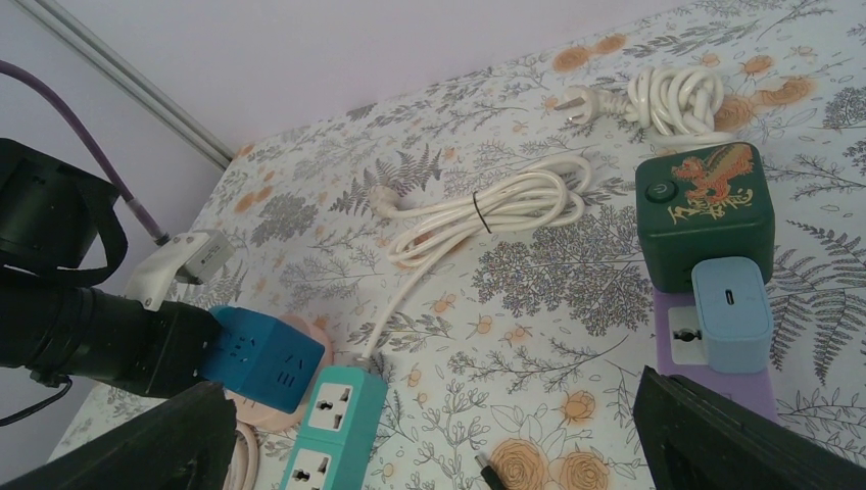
**What direction should the gripper shift laterally to get farther from the green cube near (704, 198)?**
Left

**Would moving right or moving left take the gripper toward the purple strip near (678, 337)?**
Right

**Moving the gripper 200 millimetres ahead, are its fingertips carried past the pale blue charger near (730, 316)? (yes/no)**
Yes

